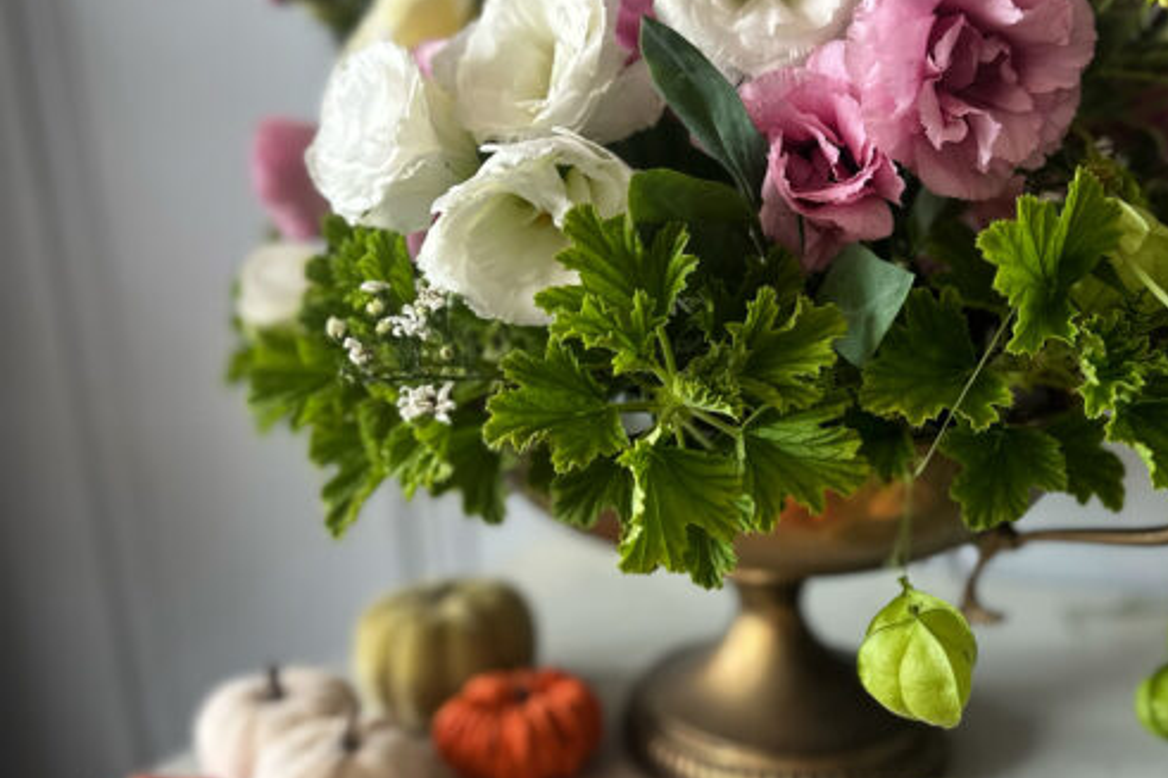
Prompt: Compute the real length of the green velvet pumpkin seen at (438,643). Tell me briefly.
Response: It measures roughly 6.3 cm.

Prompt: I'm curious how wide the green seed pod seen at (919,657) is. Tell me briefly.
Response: Maybe 2.9 cm.

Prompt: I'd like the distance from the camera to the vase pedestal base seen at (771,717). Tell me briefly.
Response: That's 65.8 cm.

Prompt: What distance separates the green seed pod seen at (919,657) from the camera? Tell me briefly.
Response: 51.5 cm or so.

